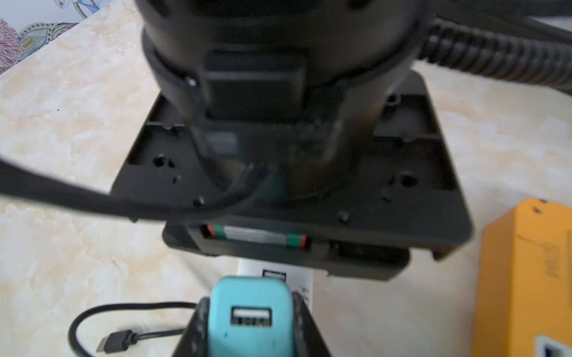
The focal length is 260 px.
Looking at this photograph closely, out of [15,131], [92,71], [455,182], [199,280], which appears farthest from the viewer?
[92,71]

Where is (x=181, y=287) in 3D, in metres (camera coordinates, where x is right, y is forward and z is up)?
(-0.069, 0.163, -0.066)

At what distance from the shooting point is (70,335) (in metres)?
0.150

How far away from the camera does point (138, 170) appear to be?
0.259 feet

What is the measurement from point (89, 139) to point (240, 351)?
0.261 m

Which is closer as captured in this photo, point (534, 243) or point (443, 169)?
point (443, 169)

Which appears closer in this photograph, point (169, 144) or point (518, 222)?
point (169, 144)

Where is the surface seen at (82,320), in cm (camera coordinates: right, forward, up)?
(-13.3, 15.4, -8.6)

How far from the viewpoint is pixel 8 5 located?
0.337m

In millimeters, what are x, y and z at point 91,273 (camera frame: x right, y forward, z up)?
(-140, 169, -64)

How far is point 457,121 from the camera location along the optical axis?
217 millimetres

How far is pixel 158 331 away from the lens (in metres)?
0.150

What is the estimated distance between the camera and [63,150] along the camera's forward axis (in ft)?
0.762

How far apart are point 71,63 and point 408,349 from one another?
463mm

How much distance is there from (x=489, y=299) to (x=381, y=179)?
0.107 m

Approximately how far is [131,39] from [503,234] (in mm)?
430

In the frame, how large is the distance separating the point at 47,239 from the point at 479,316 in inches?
11.28

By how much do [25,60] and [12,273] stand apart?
34.9 centimetres

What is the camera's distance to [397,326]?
15.0cm

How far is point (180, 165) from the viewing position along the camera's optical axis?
0.265ft

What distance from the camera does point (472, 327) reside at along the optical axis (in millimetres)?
149

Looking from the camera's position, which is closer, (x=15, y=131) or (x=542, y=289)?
(x=542, y=289)

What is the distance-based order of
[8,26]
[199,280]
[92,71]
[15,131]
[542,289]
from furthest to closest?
[8,26], [92,71], [15,131], [199,280], [542,289]
